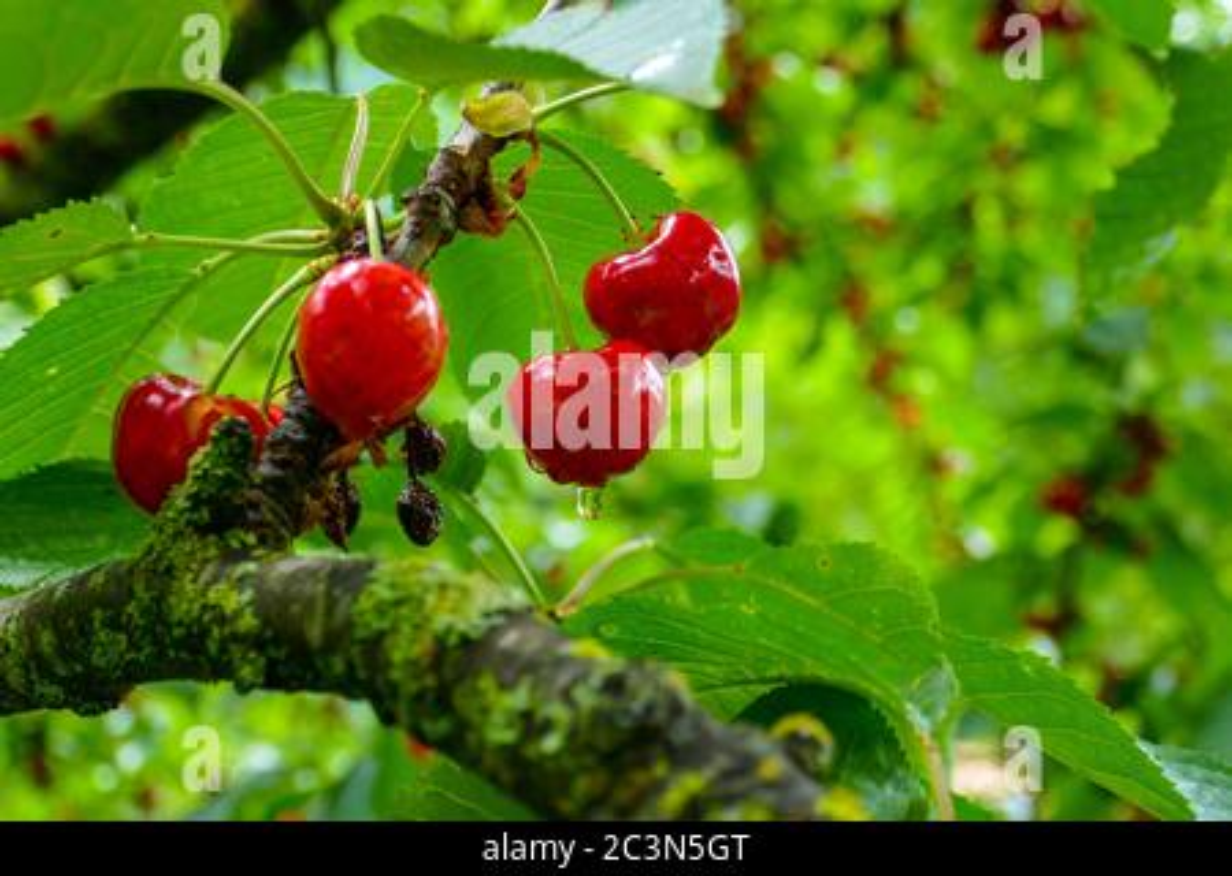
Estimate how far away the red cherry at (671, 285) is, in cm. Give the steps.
Edges: (599, 330), (729, 244)
Real span ≈ 2.3 cm
Span in pixels = √((729 − 599)² + (330 − 244)²) = 156 px
Focal length ≈ 3020 px
Depth = focal length × real span / span in pixels = 3020 × 2.3 / 156 = 44.5 cm
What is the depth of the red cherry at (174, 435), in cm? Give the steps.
Edges: (122, 491), (257, 405)
Real span ≈ 2.3 cm
Span in pixels = √((257 − 122)² + (491 − 405)²) = 160 px
Depth = focal length × real span / span in pixels = 3020 × 2.3 / 160 = 43.4 cm
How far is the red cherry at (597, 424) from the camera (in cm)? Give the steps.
Edges: (510, 412), (666, 412)
Real span ≈ 2.2 cm
Span in pixels = 666 − 510 = 156 px
Depth = focal length × real span / span in pixels = 3020 × 2.2 / 156 = 42.6 cm
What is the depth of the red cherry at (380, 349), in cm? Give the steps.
Edges: (366, 257), (366, 441)
Real span ≈ 2.4 cm
Span in pixels = 441 − 257 = 184 px
Depth = focal length × real span / span in pixels = 3020 × 2.4 / 184 = 39.4 cm
